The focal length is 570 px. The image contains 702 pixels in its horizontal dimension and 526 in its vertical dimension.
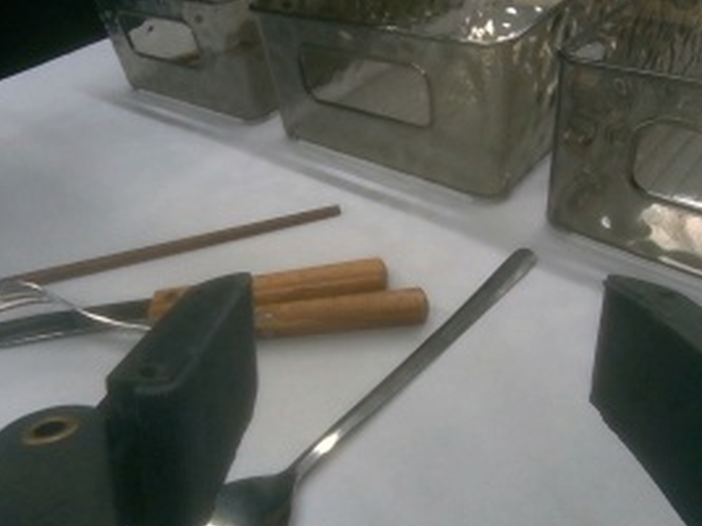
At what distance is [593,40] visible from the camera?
0.713ft

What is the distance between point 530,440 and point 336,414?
0.210 feet

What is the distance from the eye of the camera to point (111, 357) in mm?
230

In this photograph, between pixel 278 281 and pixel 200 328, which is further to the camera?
pixel 278 281

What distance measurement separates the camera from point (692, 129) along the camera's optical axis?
18.0 centimetres

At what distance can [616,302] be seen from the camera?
0.291 ft

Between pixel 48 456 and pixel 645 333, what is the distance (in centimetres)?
7.9

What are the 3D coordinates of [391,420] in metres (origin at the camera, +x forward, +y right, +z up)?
(0.189, 0.014, -0.052)

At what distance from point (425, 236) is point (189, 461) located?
0.199 metres

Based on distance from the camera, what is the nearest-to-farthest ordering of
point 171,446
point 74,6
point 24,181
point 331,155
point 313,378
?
1. point 171,446
2. point 313,378
3. point 331,155
4. point 24,181
5. point 74,6

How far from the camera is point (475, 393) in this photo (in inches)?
7.53

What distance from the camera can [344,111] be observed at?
0.979 ft

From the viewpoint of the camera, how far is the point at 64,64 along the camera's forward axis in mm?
513

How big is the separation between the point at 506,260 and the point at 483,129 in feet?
0.189

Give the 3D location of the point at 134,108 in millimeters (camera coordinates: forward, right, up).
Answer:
(416, -155, 111)

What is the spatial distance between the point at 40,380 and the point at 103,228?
0.099 m

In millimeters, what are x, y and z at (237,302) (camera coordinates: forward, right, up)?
(91, -18, -6)

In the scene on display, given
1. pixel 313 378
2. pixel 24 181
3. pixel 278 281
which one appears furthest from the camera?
pixel 24 181

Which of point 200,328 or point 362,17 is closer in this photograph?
point 200,328

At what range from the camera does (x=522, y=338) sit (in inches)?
8.11

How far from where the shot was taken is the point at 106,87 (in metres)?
0.456

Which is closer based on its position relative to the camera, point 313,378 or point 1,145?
point 313,378

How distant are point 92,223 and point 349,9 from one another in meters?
0.199
